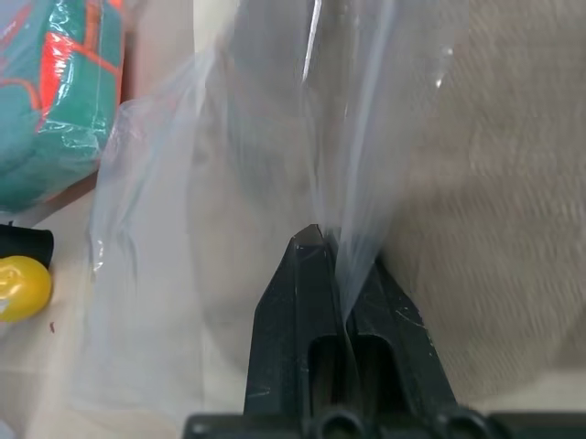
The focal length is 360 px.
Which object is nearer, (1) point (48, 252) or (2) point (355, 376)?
(2) point (355, 376)

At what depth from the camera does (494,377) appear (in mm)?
82

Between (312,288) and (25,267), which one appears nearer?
(312,288)

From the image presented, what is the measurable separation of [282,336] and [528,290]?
0.174 feet

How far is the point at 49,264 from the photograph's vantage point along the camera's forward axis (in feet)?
1.253

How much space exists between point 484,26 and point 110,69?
380 mm

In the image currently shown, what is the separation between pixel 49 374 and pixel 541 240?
383mm

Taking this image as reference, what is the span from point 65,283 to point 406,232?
370 mm

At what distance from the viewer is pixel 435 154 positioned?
7.6 cm

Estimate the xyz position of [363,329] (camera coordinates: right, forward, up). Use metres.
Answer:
(0.012, 0.062, -0.019)

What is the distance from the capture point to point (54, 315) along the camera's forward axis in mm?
342

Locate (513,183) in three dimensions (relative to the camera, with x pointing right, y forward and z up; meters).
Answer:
(0.043, 0.069, 0.007)

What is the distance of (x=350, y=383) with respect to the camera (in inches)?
2.56

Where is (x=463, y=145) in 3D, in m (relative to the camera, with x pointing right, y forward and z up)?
(0.035, 0.074, 0.015)

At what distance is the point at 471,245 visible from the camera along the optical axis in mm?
75

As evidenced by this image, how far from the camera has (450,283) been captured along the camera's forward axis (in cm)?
7.9

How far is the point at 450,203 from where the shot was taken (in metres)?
0.075

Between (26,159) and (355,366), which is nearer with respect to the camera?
(355,366)

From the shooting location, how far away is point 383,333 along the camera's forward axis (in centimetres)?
6.2

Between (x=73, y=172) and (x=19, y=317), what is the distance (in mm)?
145
